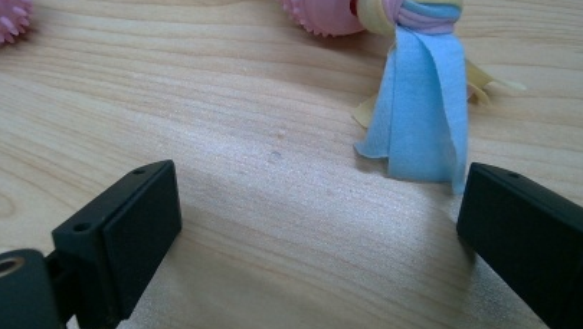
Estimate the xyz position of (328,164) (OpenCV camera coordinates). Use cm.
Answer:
(1.3, 0.0, 10.7)

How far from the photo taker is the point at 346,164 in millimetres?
107

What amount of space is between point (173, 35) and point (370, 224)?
11.4cm

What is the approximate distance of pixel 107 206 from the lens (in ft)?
0.200

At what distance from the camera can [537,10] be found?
0.142 meters

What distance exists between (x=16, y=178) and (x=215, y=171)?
6.8 cm

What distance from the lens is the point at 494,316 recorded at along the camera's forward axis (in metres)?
0.086

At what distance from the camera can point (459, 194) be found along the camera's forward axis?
102 mm

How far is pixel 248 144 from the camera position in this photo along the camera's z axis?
0.364 ft

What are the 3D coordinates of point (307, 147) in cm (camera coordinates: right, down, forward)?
(0.6, -0.6, 11.0)

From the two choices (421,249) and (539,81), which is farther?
(539,81)

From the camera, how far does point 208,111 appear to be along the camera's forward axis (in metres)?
0.118

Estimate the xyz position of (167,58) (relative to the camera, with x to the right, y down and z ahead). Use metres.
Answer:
(-0.051, -0.044, 0.130)

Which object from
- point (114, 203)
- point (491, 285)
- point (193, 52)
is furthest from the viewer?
point (193, 52)

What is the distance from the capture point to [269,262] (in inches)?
3.66

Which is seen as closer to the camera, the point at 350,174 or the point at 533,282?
the point at 533,282

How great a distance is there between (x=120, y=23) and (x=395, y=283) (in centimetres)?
15.3

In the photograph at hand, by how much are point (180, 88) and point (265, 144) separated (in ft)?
0.140

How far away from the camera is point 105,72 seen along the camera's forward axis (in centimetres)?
12.7

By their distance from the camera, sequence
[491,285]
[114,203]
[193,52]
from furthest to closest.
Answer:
[193,52], [491,285], [114,203]

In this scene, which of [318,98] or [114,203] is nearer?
[114,203]

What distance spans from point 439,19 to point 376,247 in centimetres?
7.1
